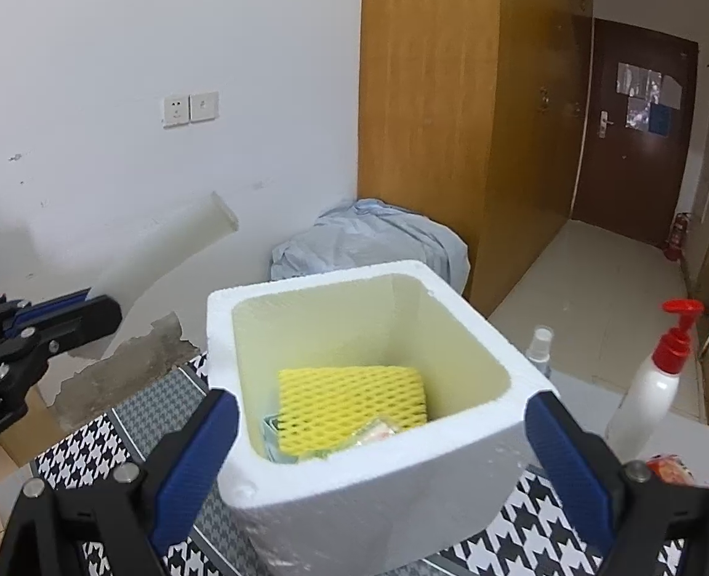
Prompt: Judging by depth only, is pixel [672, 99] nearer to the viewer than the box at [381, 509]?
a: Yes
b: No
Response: b

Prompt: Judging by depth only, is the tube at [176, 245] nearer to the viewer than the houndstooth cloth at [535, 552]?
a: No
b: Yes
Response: b

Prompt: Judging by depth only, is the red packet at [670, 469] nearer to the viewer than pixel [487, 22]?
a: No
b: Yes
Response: b

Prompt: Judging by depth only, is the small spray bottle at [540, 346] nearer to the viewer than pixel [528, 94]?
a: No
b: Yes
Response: b

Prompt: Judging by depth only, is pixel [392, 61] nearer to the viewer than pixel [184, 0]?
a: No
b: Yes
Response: a

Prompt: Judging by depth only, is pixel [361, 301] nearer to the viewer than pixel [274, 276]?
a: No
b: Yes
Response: b

